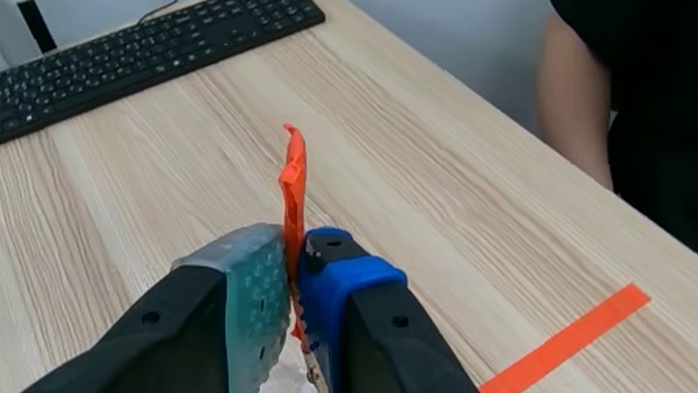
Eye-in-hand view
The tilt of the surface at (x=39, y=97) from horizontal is 3 deg.
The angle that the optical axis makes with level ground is 46 deg.
